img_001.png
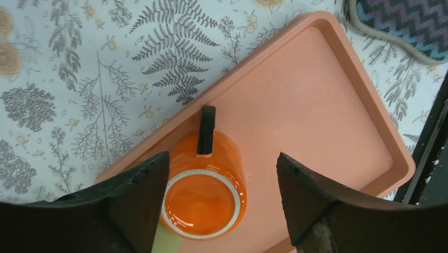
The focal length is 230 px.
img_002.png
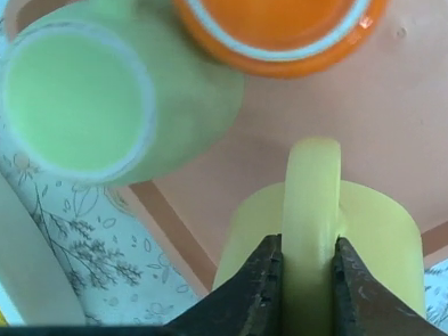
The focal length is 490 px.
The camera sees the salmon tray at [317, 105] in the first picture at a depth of 26.6 cm.
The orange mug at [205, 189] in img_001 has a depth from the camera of 19.6 cm.
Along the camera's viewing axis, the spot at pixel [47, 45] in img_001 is 25.8 cm out.
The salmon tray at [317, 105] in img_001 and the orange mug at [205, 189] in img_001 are 16.5 cm apart.
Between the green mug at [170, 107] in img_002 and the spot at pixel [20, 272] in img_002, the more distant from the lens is the spot at pixel [20, 272] in img_002.
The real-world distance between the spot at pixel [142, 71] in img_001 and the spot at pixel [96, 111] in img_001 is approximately 7.7 cm.
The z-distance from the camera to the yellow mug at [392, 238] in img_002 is 16.2 cm.
